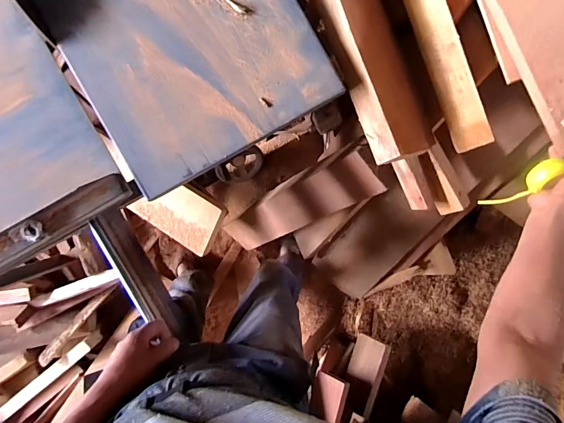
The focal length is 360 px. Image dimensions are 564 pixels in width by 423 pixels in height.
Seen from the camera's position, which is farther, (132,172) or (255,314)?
(255,314)

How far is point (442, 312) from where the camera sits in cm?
131.4

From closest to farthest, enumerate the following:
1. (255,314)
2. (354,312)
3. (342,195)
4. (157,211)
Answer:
(255,314), (342,195), (157,211), (354,312)

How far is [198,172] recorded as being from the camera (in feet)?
2.07

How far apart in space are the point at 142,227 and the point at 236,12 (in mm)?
952

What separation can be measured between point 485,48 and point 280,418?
2.432ft

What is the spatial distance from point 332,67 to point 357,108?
0.09 m

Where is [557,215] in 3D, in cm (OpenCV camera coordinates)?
(41.3, 0.5, 51.2)

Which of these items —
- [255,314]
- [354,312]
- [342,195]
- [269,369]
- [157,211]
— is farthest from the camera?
[354,312]

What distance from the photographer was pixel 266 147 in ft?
3.96

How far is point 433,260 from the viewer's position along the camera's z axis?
1187 mm

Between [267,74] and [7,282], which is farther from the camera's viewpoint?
[7,282]

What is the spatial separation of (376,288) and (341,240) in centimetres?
23.9

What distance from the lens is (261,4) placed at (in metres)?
0.60

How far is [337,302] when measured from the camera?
1372mm

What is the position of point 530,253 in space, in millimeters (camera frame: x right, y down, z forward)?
(350, 59, 488)

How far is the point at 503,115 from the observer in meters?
0.79

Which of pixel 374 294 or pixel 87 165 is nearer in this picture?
pixel 87 165

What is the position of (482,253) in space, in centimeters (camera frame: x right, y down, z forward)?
(73.7, 15.1, 128.1)

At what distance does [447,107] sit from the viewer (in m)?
0.68

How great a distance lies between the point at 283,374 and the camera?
23.17 inches

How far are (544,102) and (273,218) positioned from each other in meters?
0.75

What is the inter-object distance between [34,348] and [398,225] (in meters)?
1.31
